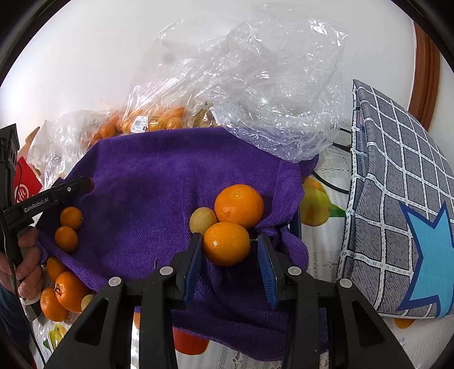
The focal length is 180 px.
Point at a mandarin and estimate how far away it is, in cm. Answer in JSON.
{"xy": [226, 243], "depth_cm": 10.7}
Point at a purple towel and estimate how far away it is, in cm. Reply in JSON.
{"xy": [147, 182], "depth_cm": 20.6}
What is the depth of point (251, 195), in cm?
13.6
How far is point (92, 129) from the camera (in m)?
0.293
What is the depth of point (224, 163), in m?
0.209
